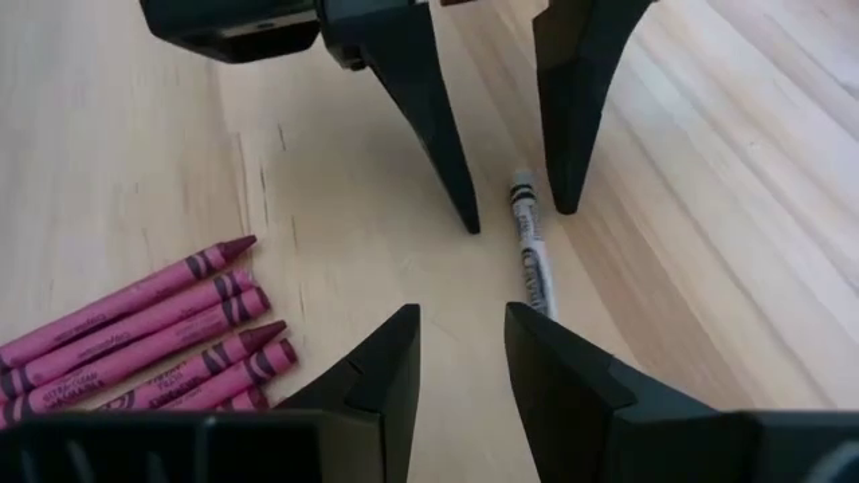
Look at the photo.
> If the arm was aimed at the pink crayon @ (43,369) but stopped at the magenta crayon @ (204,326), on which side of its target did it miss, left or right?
Right.
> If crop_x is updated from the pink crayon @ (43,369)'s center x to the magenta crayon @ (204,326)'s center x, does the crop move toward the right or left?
Right.
